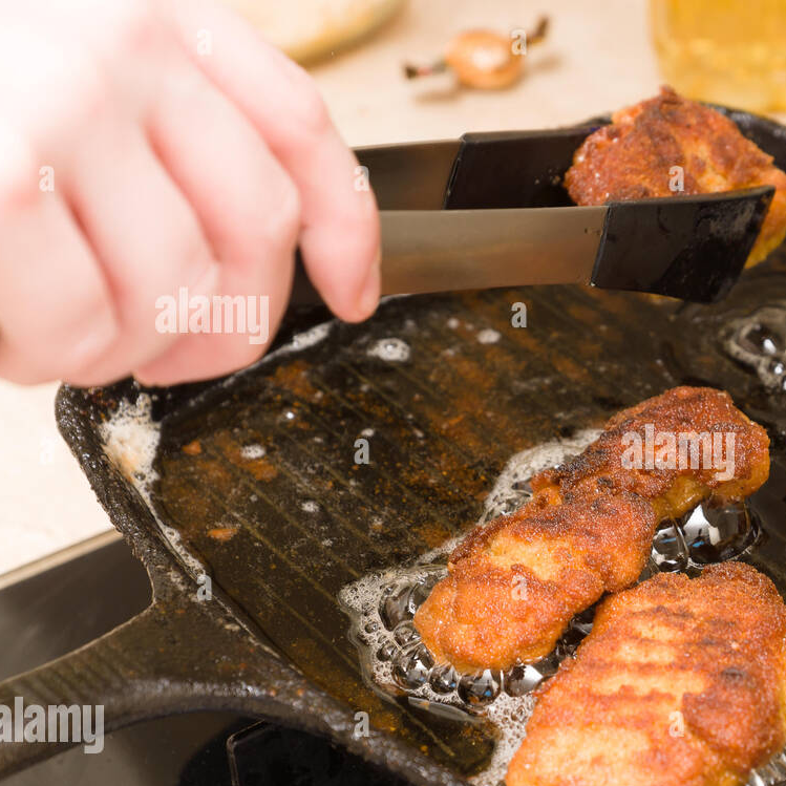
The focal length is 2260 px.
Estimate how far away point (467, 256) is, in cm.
55.6
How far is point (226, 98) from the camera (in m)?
0.48
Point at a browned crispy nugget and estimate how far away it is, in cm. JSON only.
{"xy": [588, 529], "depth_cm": 55.7}
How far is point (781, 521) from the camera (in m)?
0.59
